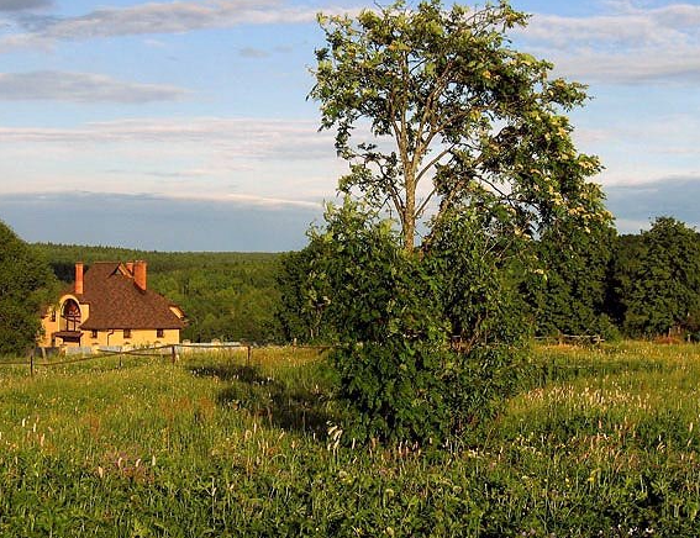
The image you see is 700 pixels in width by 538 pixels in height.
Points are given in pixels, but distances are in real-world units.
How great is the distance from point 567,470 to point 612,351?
2336 cm

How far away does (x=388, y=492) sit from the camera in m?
9.76

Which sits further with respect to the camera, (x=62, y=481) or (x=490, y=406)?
(x=490, y=406)

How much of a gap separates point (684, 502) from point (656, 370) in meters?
15.6

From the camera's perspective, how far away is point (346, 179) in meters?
22.3

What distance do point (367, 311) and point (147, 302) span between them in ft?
167

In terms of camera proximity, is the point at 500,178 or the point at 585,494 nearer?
the point at 585,494

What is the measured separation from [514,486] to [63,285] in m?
47.3

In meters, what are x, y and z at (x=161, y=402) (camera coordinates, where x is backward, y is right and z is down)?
(-18.40, -3.90, 2.76)

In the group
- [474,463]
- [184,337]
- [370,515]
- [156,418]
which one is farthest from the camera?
[184,337]

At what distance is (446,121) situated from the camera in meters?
22.0

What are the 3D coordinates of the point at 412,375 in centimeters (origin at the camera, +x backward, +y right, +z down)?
(-1248, 88, 148)

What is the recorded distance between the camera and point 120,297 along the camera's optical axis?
60.2 m

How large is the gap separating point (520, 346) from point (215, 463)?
476 cm

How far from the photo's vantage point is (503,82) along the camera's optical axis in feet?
73.4

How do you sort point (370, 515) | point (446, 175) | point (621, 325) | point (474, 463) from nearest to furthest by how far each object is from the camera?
point (370, 515) → point (474, 463) → point (446, 175) → point (621, 325)

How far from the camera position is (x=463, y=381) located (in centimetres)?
1279

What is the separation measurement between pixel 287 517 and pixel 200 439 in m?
5.36

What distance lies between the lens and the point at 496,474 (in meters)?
11.1

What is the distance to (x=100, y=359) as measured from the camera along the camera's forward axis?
103 ft

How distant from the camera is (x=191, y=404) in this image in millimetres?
18211

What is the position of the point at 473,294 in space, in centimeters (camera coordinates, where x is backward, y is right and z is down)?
(-1304, 180, 37)
